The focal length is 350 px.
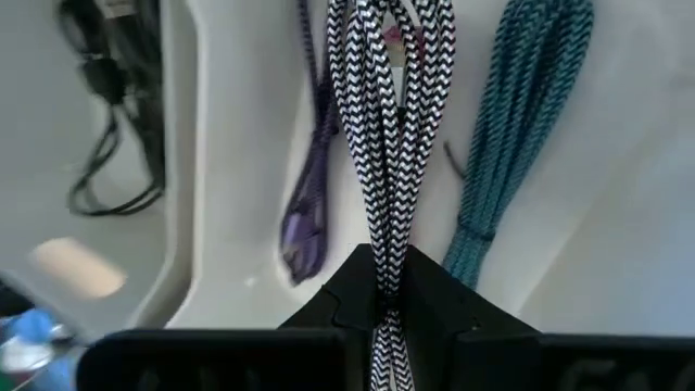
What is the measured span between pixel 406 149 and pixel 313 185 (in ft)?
0.264

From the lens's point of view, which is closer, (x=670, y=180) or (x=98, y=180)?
(x=670, y=180)

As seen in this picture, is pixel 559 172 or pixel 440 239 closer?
pixel 559 172

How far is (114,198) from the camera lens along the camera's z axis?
0.730 feet

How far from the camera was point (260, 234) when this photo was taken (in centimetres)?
17.9

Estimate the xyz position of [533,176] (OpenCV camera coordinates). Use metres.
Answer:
(0.067, -0.008, 0.129)

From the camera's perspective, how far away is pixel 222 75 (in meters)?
0.122

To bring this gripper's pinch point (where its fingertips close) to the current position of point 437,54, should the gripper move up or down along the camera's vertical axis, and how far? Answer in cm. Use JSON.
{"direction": "up", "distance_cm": 5.1}

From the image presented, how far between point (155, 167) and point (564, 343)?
0.707ft

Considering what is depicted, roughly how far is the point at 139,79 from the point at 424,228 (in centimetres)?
16.0

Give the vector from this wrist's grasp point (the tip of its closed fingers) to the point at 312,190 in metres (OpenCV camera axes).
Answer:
(-0.027, -0.023, 0.047)

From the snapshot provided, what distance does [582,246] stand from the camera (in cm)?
13.2

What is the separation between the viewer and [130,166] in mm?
229

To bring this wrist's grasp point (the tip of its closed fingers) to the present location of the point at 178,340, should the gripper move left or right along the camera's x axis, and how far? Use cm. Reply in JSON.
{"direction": "left", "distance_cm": 2.7}

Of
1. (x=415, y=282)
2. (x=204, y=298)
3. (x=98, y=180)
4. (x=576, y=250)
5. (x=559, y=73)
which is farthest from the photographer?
(x=98, y=180)

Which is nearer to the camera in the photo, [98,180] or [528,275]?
[528,275]

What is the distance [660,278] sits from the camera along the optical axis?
126 mm

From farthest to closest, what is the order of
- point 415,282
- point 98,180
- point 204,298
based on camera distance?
1. point 98,180
2. point 204,298
3. point 415,282

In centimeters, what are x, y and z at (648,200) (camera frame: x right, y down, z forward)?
(10.2, 0.0, 11.9)

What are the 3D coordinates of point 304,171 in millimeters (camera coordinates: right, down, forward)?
(-20, -12, 155)

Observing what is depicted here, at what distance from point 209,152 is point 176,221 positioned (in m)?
0.032

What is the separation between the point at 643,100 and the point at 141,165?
254mm

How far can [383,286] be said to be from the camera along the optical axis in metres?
0.087

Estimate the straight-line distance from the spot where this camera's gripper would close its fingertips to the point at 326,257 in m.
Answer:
0.074

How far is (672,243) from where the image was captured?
12.0 centimetres

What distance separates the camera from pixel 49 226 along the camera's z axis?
0.637ft

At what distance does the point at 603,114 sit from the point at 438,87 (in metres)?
0.071
